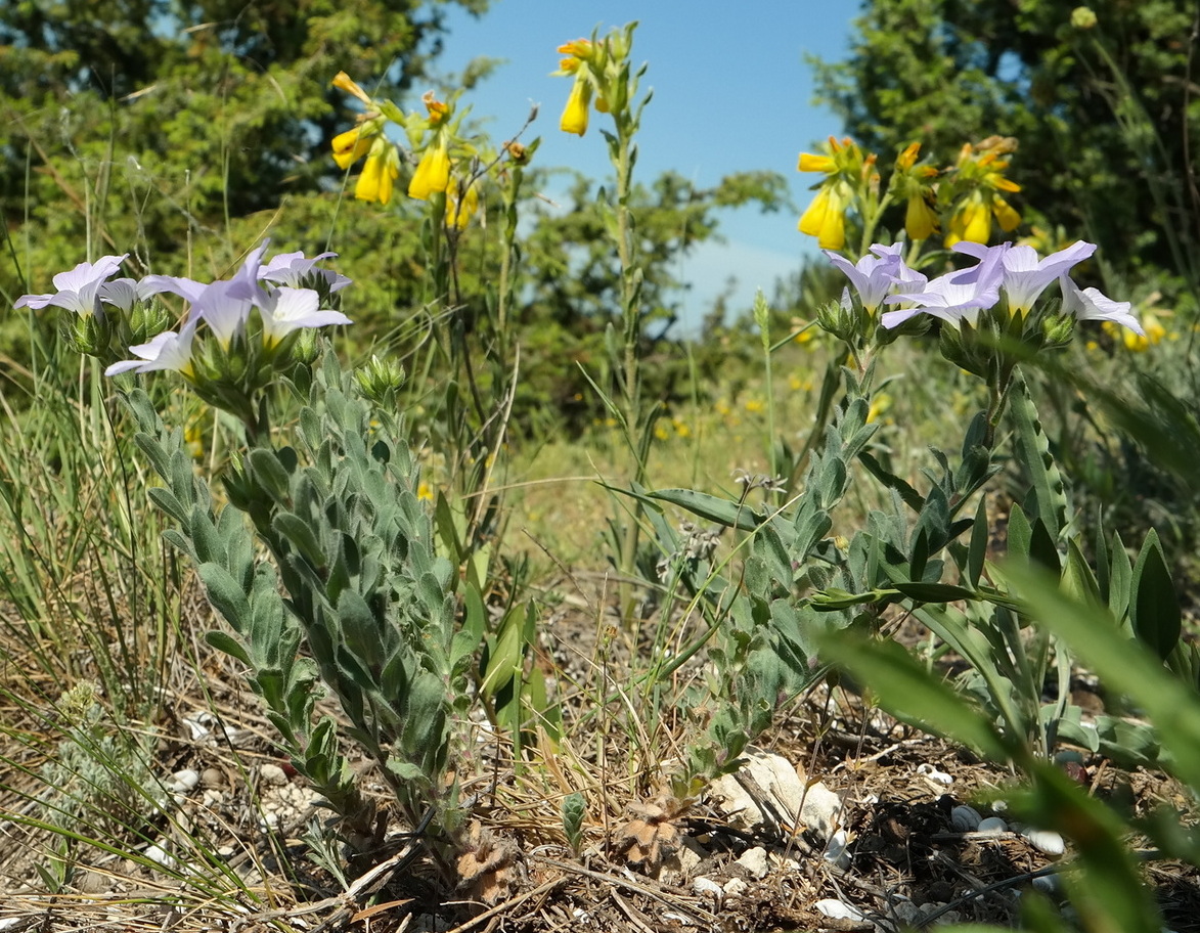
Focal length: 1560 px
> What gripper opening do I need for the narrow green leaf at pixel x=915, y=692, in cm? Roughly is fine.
about 1 centimeter
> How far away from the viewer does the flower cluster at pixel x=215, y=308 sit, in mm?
about 328 millimeters
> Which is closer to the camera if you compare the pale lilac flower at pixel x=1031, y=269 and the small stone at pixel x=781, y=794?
the pale lilac flower
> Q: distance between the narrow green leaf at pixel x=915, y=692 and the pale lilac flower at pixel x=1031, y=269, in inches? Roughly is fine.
about 6 inches
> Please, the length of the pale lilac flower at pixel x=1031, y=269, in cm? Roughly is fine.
about 3 centimeters
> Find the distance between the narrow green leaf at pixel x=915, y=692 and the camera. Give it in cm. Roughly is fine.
about 24 centimeters
